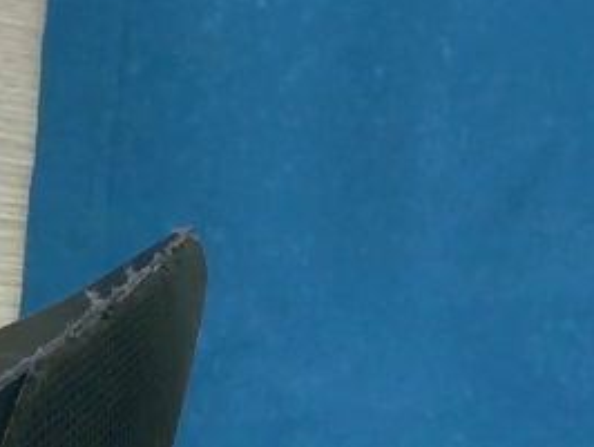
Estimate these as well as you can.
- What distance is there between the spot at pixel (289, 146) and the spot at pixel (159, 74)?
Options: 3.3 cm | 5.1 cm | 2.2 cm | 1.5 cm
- 5.1 cm
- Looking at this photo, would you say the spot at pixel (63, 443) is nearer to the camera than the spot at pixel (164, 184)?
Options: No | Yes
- Yes
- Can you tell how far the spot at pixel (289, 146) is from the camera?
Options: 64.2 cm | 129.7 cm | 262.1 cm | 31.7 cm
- 31.7 cm
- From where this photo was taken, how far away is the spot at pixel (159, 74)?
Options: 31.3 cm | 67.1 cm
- 31.3 cm
